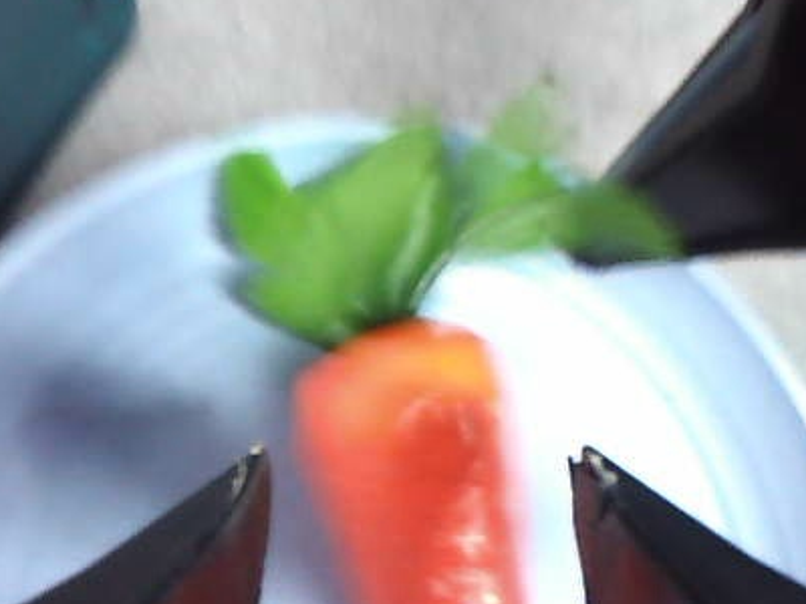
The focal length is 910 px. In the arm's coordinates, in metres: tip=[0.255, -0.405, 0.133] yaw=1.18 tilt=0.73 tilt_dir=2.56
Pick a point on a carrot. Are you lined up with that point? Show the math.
Carrot: at (420, 558)
Going straight down, the gripper lands at: (351, 547)
Gap right in the picture: about -0.003 m
Gap up in the picture: about -0.012 m
Picture right, in the arm's axes = (cos(yaw), sin(yaw)) = (cos(1.18), sin(1.18)) = (0.381, 0.925)
Picture up, in the arm's axes = (-sin(yaw), cos(yaw)) = (-0.925, 0.381)
Move = gap right * picture right + gap up * picture up = -0.003 * (0.381, 0.925) + (-0.012) * (-0.925, 0.381) = (0.010, -0.007) m
Goal = tip + move = (0.255, -0.405) + (0.010, -0.007) = (0.265, -0.412) m
Distance to move = sqrt(0.010^2 + (-0.007)^2) = 0.012 m
Lined up (within 0.02 m)? 0.012 < 0.02, so yes
